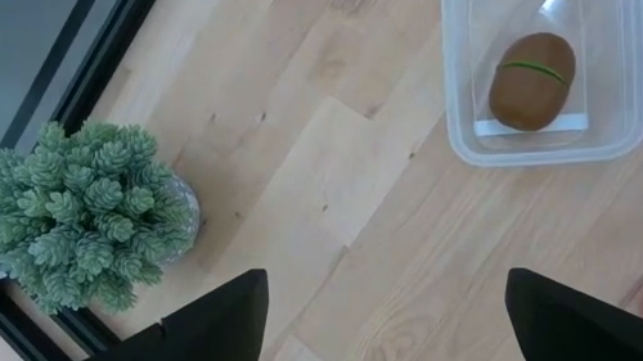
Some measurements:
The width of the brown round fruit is 4.8 cm.
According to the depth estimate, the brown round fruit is 27.3 cm from the camera.
